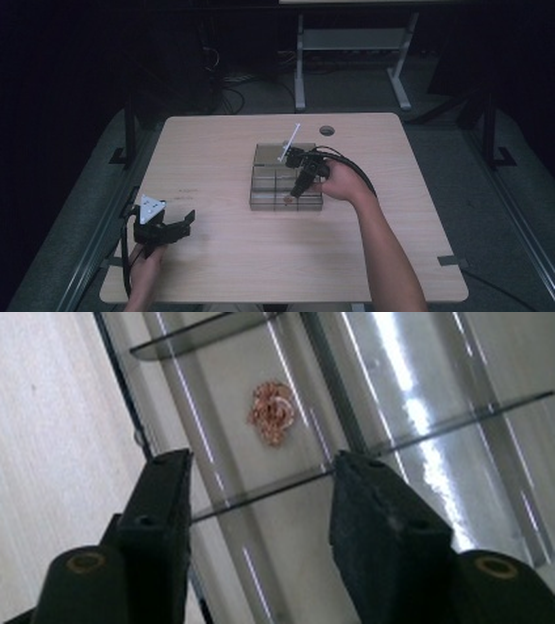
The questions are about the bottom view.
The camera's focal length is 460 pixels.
### I'm about to grab the small copper-coloured coil seen at x=272, y=413. How wide is it in inches? Leave out the unit.
0.6

### What length does the small copper-coloured coil seen at x=272, y=413 have in inches? Leave out the unit.
0.9

### Camera distance of the box seen at x=447, y=334 in inches? Leave out the unit.
6.6

### what is distance of the small copper-coloured coil seen at x=272, y=413 to the camera
(in inches) Leave out the unit.
6.7

### How far does the box seen at x=447, y=334 sit from the small copper-coloured coil seen at x=272, y=413 in inches? Leave out the unit.
2.7

